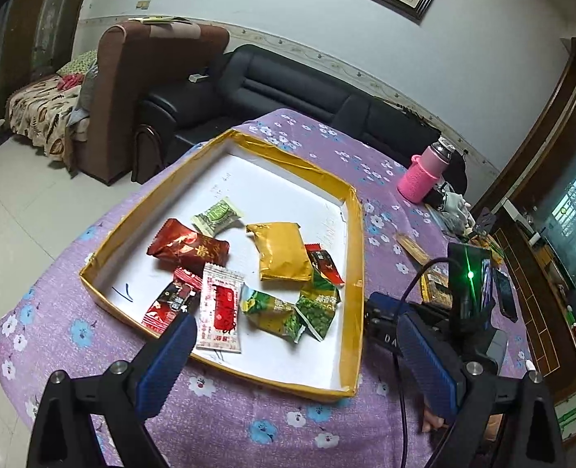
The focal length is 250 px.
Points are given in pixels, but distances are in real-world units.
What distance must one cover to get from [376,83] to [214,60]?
1.096 m

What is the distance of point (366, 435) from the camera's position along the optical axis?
169 mm

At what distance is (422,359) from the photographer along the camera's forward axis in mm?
79

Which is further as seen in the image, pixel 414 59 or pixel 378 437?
pixel 414 59

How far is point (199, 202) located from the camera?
0.955 ft

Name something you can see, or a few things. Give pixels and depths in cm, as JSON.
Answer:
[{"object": "white-and-red pack", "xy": [222, 307], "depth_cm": 19.7}, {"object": "dark red pack", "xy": [188, 249], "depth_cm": 20.7}, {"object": "black sofa", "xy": [282, 85], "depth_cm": 135.1}, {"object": "pink-sleeved bottle", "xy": [422, 173], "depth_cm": 53.9}, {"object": "yellow-rimmed white tray", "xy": [358, 261], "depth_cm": 28.2}, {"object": "gold pack", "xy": [283, 250], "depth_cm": 25.6}]

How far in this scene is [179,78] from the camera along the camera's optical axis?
1.203m

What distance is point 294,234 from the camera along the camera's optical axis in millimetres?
277

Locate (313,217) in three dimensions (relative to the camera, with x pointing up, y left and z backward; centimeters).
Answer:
(2.4, -3.7, -36.3)

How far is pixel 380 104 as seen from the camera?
1.383m

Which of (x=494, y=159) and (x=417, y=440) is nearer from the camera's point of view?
(x=417, y=440)

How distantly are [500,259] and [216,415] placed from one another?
781 mm

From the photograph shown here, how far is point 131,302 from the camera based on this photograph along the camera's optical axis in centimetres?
17.8

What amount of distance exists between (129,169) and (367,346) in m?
1.567

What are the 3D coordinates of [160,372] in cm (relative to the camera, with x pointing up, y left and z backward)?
(-4.8, 4.6, -7.1)

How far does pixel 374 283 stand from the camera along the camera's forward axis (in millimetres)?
327

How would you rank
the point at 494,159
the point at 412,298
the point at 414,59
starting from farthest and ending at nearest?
the point at 494,159
the point at 414,59
the point at 412,298

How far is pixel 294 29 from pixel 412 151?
115.7 centimetres
